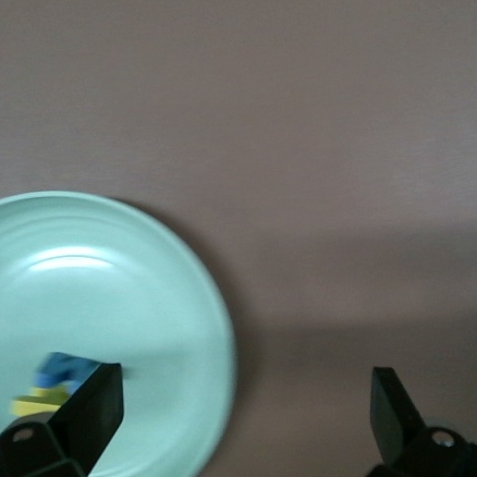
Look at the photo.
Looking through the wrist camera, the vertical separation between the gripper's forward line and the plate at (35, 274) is 0.025 metres up.
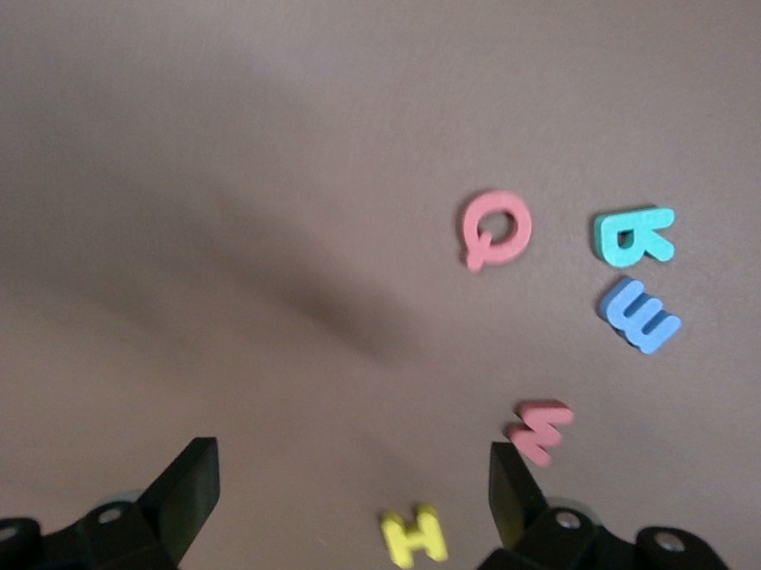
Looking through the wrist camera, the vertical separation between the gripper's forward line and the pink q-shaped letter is 0.075 metres up.
